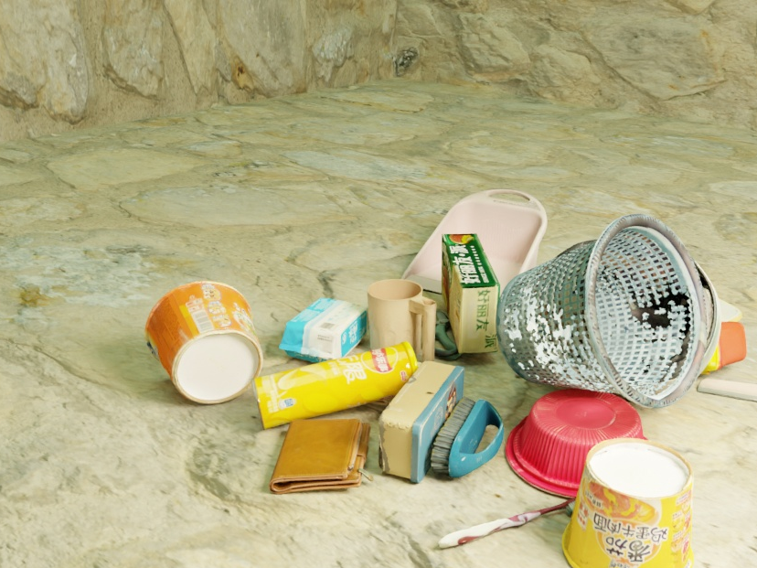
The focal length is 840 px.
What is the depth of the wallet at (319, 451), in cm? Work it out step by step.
Edge pixels: (278, 455), (366, 455)
Real size across the view ≈ 10.7 cm
Size in the image = 366 − 278 = 88 px
Depth = focal length × real size ÷ size in the image = 840 × 10.7 ÷ 88 = 102.1 cm
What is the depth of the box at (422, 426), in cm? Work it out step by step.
Edge pixels: (443, 363), (389, 474)
Real size across the view ≈ 15.4 cm
Size in the image = √((443 − 389)² + (474 − 363)²) = 123 px
Depth = focal length × real size ÷ size in the image = 840 × 15.4 ÷ 123 = 105.2 cm
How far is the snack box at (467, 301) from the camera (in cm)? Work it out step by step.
Edge pixels: (470, 233), (470, 353)
Real size across the view ≈ 19.1 cm
Size in the image = 353 − 233 = 120 px
Depth = focal length × real size ÷ size in the image = 840 × 19.1 ÷ 120 = 133.7 cm
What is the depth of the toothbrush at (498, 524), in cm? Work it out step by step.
Edge pixels: (437, 544), (574, 501)
Real size across the view ≈ 15.6 cm
Size in the image = √((574 − 437)² + (544 − 501)²) = 144 px
Depth = focal length × real size ÷ size in the image = 840 × 15.6 ÷ 144 = 91.0 cm
